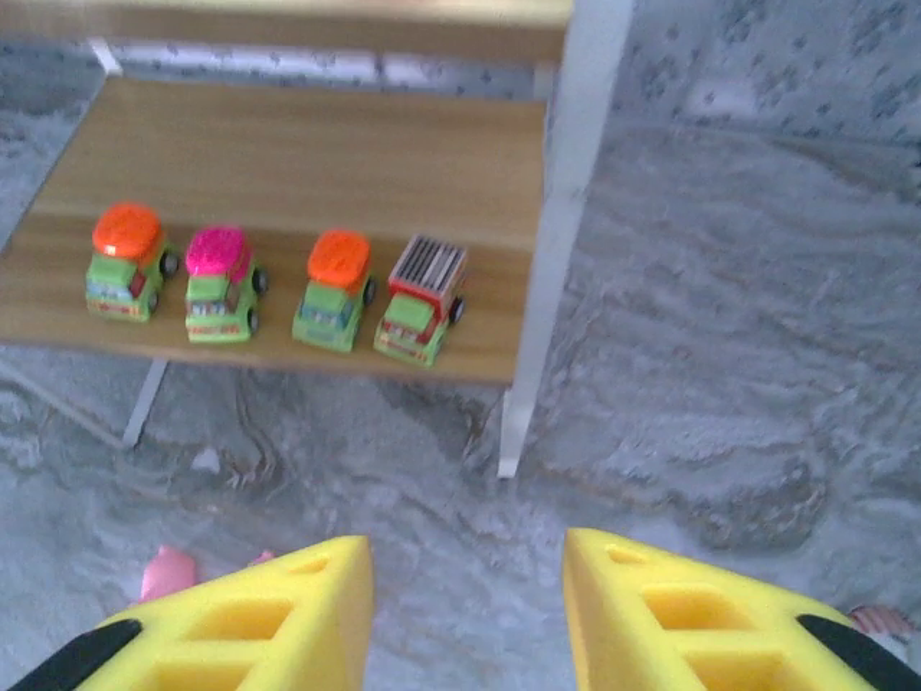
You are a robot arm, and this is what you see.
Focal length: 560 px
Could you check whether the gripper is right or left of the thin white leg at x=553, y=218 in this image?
left

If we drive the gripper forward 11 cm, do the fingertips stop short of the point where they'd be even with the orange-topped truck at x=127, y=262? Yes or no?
yes

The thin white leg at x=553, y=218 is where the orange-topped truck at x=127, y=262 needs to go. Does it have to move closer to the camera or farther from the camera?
closer

